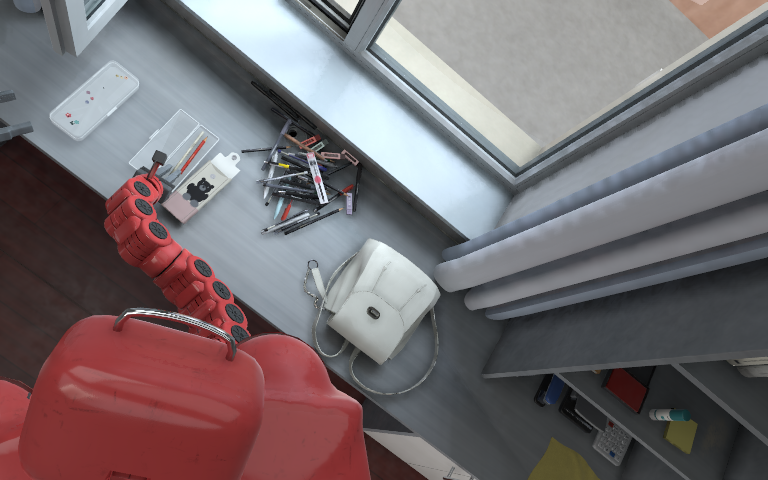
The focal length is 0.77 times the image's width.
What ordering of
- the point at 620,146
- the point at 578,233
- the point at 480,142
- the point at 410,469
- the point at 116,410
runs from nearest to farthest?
the point at 116,410, the point at 578,233, the point at 620,146, the point at 480,142, the point at 410,469

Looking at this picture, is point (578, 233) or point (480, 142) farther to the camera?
point (480, 142)

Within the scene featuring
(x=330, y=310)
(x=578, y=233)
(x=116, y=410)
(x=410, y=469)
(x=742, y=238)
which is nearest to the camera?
(x=116, y=410)

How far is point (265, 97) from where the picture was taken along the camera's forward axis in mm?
1579

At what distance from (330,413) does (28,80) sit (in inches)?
45.16

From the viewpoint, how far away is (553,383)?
5.297 feet

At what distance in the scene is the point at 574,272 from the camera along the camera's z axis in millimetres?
1224

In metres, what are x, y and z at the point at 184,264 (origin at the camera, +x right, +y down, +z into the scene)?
(-0.386, 0.047, 1.151)

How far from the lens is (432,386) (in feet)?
5.069

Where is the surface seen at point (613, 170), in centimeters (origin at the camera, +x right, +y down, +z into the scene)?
(45.8, -13.9, 118.7)

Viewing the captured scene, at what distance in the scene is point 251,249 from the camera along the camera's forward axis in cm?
146.3

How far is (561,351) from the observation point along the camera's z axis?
1.331 metres

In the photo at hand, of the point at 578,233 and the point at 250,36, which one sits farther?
the point at 250,36

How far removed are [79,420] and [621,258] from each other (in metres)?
0.939

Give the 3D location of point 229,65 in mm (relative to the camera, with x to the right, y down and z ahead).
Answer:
(-407, -459, 1565)

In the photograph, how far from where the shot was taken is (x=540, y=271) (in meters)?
1.345

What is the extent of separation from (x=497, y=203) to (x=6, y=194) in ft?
5.260

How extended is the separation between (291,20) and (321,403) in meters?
1.119

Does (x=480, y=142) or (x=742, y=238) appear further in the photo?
(x=480, y=142)

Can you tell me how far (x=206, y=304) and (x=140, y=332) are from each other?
0.626 m

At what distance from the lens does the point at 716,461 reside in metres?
1.415

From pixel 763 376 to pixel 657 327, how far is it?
0.185 m

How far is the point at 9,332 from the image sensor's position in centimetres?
188.0
